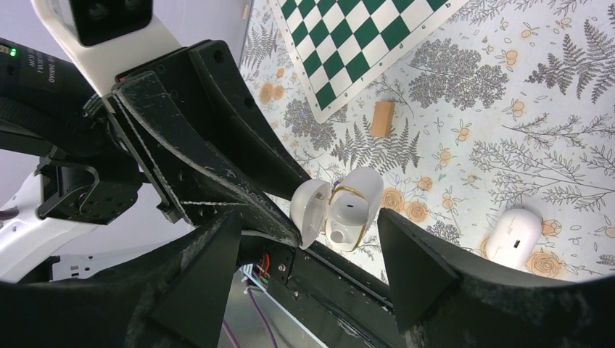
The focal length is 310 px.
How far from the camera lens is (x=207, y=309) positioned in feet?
0.339

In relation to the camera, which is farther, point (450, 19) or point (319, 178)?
point (319, 178)

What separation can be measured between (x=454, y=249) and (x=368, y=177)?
3.05 inches

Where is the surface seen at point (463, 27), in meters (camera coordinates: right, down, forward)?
(0.190, -0.187, 0.387)

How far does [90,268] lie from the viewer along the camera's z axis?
43.5 cm

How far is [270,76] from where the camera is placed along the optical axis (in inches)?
25.60

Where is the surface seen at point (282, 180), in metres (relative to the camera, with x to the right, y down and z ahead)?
(-0.017, 0.002, 0.196)

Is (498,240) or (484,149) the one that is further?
(484,149)

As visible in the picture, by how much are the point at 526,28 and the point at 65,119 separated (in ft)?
1.451

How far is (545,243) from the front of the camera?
12.71 inches

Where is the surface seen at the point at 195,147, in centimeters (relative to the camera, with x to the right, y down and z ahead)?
(-6.2, -1.6, 16.8)

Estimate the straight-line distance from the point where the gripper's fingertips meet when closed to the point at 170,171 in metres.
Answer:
0.091

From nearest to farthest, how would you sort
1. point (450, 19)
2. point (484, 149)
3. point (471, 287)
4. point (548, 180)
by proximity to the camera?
point (471, 287) → point (548, 180) → point (484, 149) → point (450, 19)

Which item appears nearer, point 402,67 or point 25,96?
point 25,96

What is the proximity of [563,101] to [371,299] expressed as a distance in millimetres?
342

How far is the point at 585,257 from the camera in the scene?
11.84 inches

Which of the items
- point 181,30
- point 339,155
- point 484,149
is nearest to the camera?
point 484,149

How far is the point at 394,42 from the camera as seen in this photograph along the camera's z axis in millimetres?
451

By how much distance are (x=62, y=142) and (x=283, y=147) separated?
0.160m

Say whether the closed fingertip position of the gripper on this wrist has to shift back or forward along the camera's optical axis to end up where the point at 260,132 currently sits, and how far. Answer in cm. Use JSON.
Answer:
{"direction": "forward", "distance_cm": 4.1}

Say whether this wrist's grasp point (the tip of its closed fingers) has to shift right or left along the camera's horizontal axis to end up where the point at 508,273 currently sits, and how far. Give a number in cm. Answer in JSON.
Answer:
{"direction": "right", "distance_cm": 4.8}

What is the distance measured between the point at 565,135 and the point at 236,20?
29.02 inches

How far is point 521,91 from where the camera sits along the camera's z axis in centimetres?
34.2

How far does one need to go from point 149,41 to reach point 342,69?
38.3 cm

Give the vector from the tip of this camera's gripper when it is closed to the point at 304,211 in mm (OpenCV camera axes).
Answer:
(-2, -1, 14)

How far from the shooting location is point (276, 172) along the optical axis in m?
0.196

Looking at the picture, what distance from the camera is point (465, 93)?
0.382 meters
